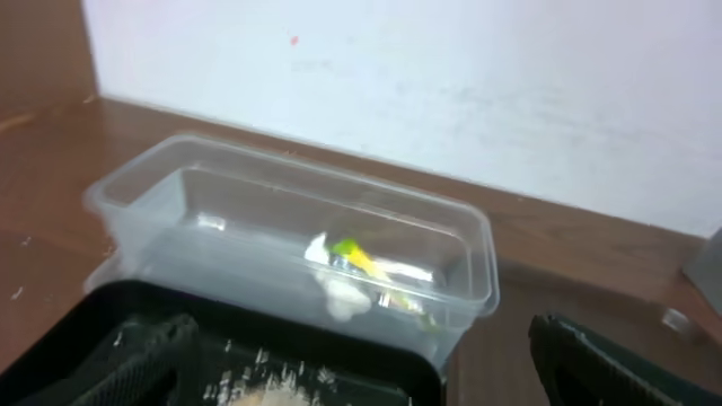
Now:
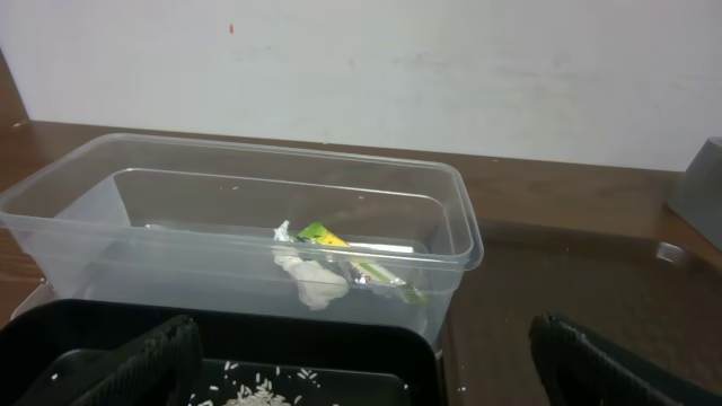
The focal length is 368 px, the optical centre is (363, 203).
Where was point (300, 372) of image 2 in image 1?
[320, 376]
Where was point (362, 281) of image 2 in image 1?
[385, 304]
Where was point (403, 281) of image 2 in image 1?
[421, 310]
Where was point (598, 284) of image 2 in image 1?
hidden
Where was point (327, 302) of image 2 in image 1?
[351, 316]
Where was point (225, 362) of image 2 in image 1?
[255, 356]
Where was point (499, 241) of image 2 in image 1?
[513, 281]
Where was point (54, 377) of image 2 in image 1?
[116, 344]
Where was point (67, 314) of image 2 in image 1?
[132, 290]
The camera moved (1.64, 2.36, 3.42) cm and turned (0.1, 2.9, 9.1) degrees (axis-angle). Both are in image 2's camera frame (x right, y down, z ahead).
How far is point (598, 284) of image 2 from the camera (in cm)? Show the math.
In image 1: hidden, so can't triangulate
Depth ≈ 36.2 cm
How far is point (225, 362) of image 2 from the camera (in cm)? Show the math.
In image 1: (255, 356)
Lens distortion: small
With the camera's turn undone = (255, 356) rotated by (-0.1, -2.9, -9.1) degrees = (261, 376)
Shift in x = 261 - 225 = 36 px
Pixels from centre = 261 - 363 = -102 px
Depth = (focal length * move right - pixels from centre * move ahead) / shift = (368 * 1.64 - (-102) * 3.42) / 36 = (603.52 - (-348.84)) / 36 = 952.36 / 36 = 26.5 cm
